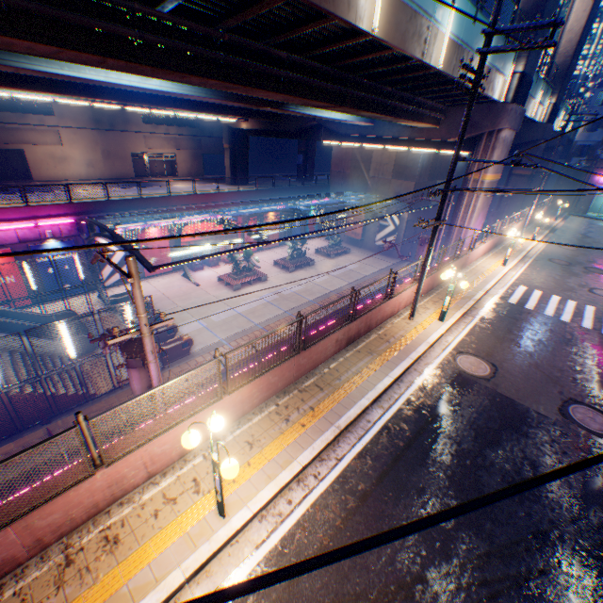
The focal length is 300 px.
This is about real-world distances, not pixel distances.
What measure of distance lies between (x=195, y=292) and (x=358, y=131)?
19810 mm

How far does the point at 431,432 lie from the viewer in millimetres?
7953

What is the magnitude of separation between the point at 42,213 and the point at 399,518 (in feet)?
89.2

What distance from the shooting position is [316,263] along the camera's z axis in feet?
114

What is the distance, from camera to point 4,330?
16.6 metres

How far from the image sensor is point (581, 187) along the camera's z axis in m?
40.7

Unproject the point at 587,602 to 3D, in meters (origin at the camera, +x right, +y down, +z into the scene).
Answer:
(4.84, 5.10, 5.11)

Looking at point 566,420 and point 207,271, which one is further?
point 207,271

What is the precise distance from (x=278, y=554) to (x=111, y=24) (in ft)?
39.5

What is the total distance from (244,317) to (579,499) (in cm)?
2006

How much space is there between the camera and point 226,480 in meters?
6.27

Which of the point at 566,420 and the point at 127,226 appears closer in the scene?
the point at 566,420

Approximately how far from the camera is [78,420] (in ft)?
15.7

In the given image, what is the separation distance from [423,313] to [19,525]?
13331 millimetres

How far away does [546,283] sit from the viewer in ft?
59.5

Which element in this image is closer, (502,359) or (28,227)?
(502,359)

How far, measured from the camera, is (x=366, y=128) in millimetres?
25312

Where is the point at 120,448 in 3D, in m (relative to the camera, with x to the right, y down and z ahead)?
(-3.41, 2.77, 5.66)

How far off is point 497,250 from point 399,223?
14.9 metres

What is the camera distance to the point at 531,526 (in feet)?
20.0

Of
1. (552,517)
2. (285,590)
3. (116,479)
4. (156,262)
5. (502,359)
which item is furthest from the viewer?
(156,262)

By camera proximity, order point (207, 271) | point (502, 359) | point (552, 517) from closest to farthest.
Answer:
point (552, 517) < point (502, 359) < point (207, 271)

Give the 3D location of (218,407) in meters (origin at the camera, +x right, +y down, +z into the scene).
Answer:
(-1.90, 2.42, 6.88)
